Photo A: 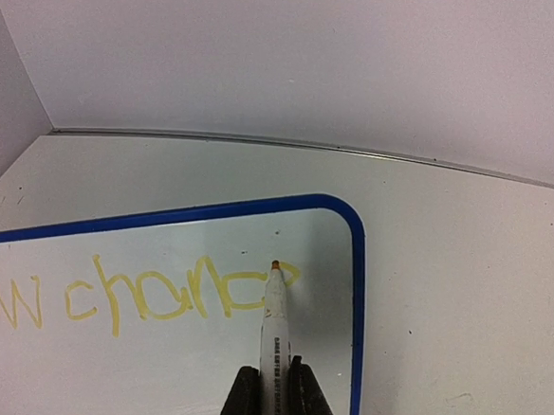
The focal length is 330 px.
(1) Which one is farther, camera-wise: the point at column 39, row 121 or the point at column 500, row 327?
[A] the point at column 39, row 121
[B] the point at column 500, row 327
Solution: A
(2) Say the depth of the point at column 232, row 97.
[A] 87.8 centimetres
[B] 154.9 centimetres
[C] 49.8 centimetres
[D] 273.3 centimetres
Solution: C
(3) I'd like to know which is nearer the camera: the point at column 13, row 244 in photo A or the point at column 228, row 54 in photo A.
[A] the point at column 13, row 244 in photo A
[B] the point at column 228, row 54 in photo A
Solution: A
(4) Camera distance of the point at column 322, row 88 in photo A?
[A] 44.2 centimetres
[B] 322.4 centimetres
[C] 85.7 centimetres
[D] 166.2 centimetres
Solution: A
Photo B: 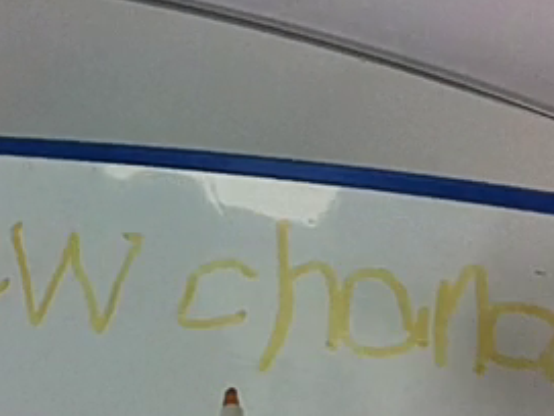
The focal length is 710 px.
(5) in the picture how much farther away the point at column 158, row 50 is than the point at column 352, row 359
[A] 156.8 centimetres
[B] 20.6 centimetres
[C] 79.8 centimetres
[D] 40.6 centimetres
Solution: D
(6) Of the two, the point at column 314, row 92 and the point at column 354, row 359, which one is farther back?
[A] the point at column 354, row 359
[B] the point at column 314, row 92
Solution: B
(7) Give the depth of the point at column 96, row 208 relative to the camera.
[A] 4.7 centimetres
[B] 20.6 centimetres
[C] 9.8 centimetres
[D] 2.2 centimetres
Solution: B
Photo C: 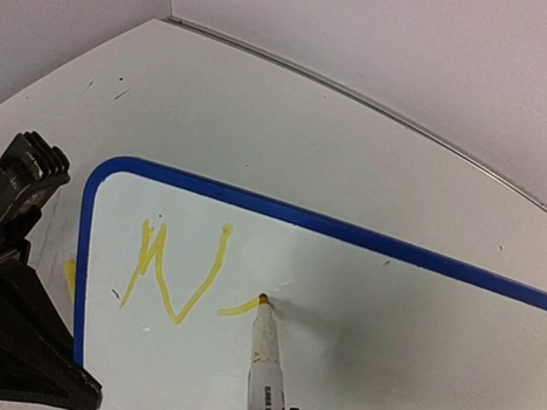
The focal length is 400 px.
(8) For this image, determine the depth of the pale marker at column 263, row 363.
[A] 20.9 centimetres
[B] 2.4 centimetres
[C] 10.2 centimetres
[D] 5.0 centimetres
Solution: C
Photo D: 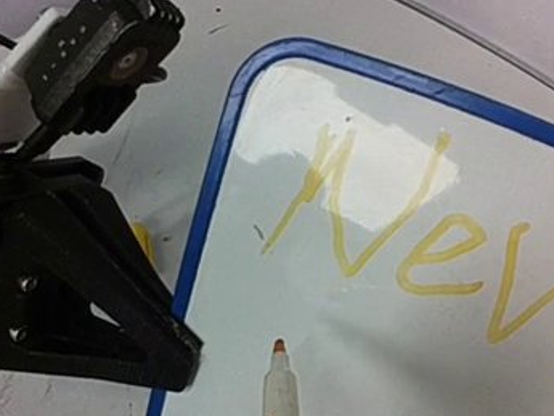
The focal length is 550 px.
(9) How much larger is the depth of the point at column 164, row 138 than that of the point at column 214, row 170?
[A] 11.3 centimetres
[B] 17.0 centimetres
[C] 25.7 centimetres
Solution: C
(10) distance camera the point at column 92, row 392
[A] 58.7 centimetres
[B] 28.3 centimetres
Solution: B
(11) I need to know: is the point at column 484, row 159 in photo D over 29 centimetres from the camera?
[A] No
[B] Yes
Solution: A
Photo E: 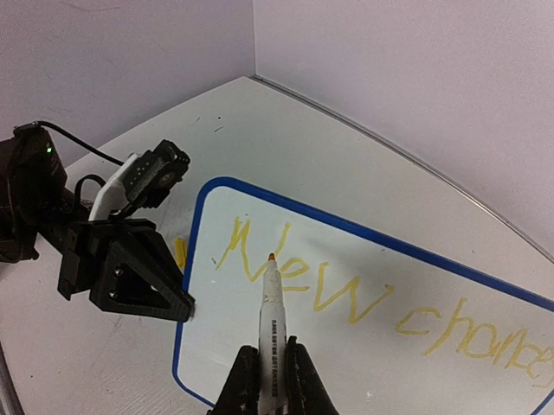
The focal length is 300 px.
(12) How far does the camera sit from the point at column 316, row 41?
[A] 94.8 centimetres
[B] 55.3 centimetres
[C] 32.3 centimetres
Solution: B
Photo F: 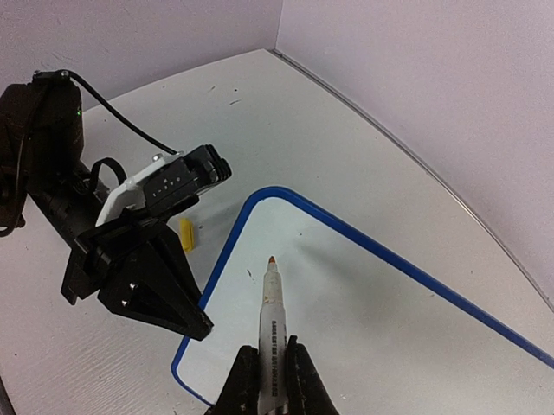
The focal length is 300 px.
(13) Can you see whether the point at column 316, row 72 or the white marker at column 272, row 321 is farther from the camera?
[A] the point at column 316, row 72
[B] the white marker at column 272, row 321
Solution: A
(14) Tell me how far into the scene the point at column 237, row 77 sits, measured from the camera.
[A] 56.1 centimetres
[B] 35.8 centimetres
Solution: A
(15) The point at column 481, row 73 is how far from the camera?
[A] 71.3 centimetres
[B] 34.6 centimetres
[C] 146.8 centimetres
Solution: B
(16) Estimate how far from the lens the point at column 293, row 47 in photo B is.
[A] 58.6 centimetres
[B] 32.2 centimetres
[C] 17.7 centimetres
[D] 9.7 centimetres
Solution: A
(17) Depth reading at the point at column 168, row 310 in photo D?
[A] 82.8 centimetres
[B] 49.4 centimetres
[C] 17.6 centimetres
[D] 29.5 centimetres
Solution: C
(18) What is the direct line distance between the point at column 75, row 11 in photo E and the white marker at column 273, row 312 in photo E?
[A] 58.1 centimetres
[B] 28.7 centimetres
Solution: A
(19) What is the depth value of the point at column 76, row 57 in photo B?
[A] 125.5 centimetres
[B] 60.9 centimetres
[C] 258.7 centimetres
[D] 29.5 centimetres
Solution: B
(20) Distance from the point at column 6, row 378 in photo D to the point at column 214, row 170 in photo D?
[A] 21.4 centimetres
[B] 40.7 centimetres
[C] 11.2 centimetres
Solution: A
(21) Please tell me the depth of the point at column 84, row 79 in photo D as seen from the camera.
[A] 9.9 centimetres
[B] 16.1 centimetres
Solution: B
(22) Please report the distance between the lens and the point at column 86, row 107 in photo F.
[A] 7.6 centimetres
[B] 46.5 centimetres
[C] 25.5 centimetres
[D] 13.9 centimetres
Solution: B
